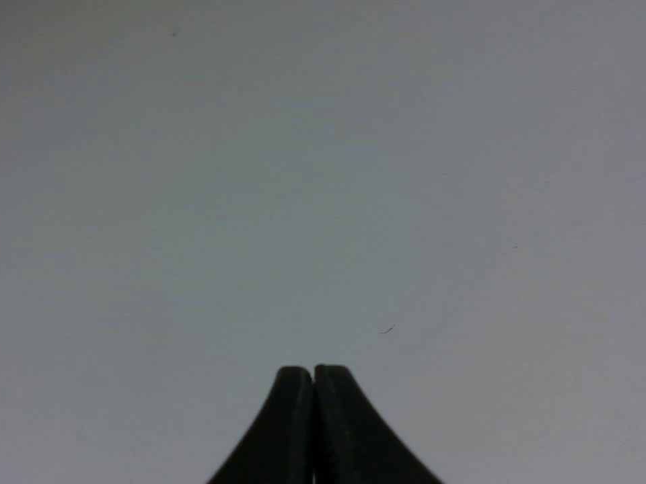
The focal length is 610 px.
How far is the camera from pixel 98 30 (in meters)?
0.360

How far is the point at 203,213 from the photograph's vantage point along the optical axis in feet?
1.082

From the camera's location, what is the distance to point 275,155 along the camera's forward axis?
333 mm

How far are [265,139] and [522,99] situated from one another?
0.451 feet

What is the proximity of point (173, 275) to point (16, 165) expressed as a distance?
0.382 ft

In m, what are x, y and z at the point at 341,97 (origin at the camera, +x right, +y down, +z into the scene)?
(0.010, -0.079, 0.337)

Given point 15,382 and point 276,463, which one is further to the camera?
point 15,382

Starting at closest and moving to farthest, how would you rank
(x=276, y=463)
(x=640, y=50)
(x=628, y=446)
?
(x=276, y=463)
(x=628, y=446)
(x=640, y=50)

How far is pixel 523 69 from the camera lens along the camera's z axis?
333mm

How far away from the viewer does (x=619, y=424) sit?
0.969 feet

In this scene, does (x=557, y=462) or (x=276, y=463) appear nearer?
(x=276, y=463)

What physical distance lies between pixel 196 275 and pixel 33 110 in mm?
142

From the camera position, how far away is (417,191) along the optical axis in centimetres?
32.3

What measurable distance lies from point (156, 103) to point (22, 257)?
0.115 meters

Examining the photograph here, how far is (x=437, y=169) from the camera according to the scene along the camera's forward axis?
325 millimetres

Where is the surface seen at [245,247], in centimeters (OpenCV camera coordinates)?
(-4.1, 0.3, 32.4)

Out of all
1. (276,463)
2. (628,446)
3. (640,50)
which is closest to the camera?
(276,463)

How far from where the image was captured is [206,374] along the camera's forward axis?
0.313 meters

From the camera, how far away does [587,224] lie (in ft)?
1.029

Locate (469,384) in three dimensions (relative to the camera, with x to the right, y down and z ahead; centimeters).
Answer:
(7.2, 7.0, 30.3)

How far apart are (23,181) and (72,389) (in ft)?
0.400

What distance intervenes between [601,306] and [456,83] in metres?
0.136

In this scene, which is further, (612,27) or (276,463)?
(612,27)
